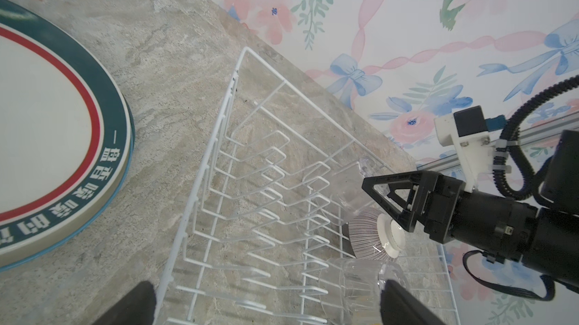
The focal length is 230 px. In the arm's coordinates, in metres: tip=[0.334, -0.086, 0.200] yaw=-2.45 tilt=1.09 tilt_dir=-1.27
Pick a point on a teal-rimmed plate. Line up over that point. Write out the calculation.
Teal-rimmed plate: pixel (13, 126)
Where the gripper would land: (150, 295)
Offset right in the image ≈ -0.135 m
Offset up in the image ≈ 0.112 m
Image right, in the arm's axes = (cos(yaw), sin(yaw)) = (cos(-2.45), sin(-2.45)) = (-0.770, -0.638)
Image up, in the arm's axes = (-sin(yaw), cos(yaw)) = (0.638, -0.770)
Move = offset right * image right + offset up * image up = -0.135 * (-0.770, -0.638) + 0.112 * (0.638, -0.770) = (0.175, 0.000) m
Target = tip + move = (0.334, -0.086) + (0.175, 0.000) = (0.509, -0.086) m
Length of the move = sqrt(0.175^2 + 0.000^2) = 0.175 m
Lined up to begin with (within 0.02 m)? 0.175 >= 0.02, so no
